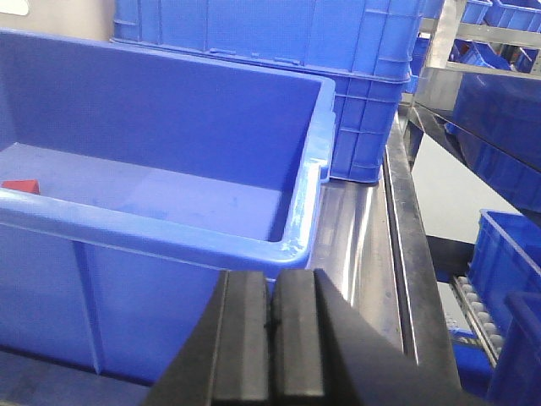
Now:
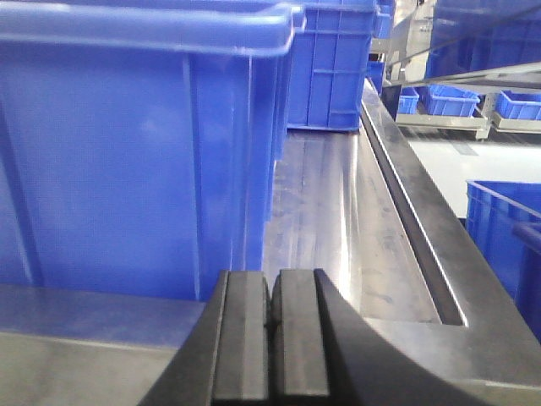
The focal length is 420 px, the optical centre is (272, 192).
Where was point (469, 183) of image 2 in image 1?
[482, 215]
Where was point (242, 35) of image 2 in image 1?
[273, 264]
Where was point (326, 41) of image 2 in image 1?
[355, 105]
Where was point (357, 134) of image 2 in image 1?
[376, 185]
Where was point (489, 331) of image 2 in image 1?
out of view
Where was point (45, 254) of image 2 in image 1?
[109, 350]
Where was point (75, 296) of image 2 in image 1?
[130, 385]
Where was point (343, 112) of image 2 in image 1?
[364, 167]
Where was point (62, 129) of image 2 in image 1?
[131, 277]
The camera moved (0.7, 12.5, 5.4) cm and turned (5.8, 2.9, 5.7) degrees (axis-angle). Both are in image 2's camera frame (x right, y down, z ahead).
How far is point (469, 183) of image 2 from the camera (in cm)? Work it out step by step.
Same point in image 1: (482, 215)
Lens distortion: small
Corrected for the turn = (482, 215) rotated by (-5.8, -2.9, -5.7) degrees = (461, 237)
Parallax in y = 237 - 183 = 54 px
Pixels from centre = 237 - 192 = 45 px
Depth = (focal length * move down - pixels from centre * move ahead) / parallax = (420 * 12.5 - 45 * 5.4) / 54 = (5250 - 243) / 54 = 5007 / 54 = 92.7 cm
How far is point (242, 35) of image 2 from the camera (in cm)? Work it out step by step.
Same point in image 1: (273, 264)
Lens distortion: small
Corrected for the turn = (273, 264) rotated by (-5.8, -2.9, -5.7) degrees = (261, 309)
Parallax in y = 309 - 35 = 274 px
Pixels from centre = 309 - 192 = 117 px
Depth = (focal length * move down - pixels from centre * move ahead) / parallax = (420 * 12.5 - 117 * 5.4) / 274 = (5250 - 631.8) / 274 = 4618.2 / 274 = 16.9 cm
